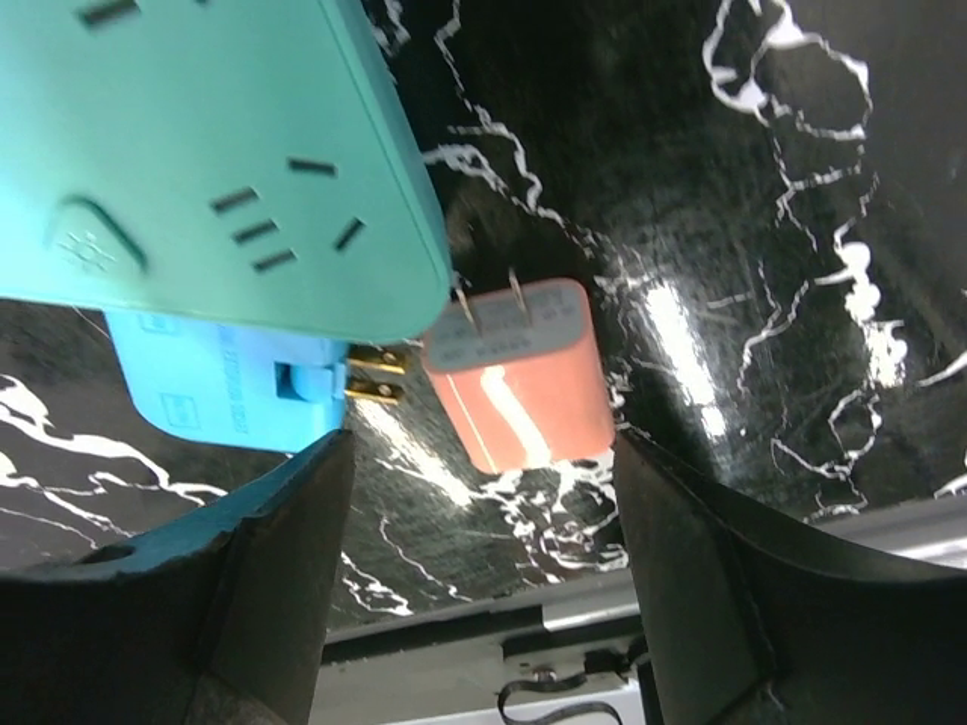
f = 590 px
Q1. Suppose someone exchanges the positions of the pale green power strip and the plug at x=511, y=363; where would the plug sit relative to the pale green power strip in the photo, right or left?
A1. left

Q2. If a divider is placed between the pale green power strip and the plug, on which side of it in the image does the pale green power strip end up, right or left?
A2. left

